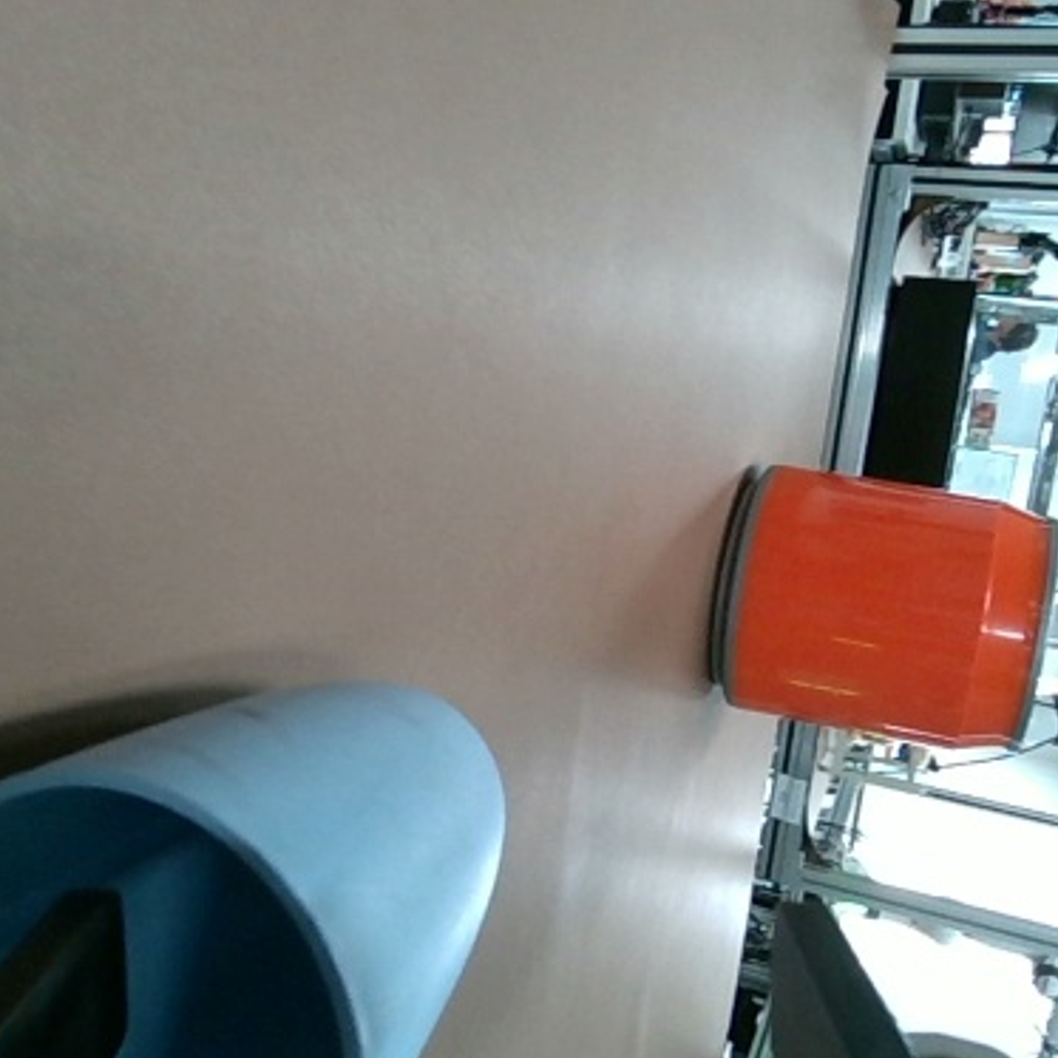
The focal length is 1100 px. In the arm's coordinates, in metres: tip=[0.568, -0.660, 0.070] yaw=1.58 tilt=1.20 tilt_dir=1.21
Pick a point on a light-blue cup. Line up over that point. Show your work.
Light-blue cup: at (299, 843)
Spot straight below the gripper: (422, 952)
Error right in the picture ≈ -0.012 m
Error up in the picture ≈ 0.026 m
Picture right, in the arm's axes = (cos(yaw), sin(yaw)) = (cos(1.58), sin(1.58)) = (-0.009, 1.000)
Picture up, in the arm's axes = (-sin(yaw), cos(yaw)) = (-1.000, -0.009)
Move = error right × picture right + error up × picture up = -0.012 × (-0.009, 1.000) + 0.026 × (-1.000, -0.009) = (-0.026, -0.012) m
Target = tip + move = (0.568, -0.660) + (-0.026, -0.012) = (0.542, -0.672) m
Distance to move = √((-0.026)² + (-0.012)²) = 0.029 m
Lined up before the move (within 0.02 m)? 0.029 ≥ 0.02, so no
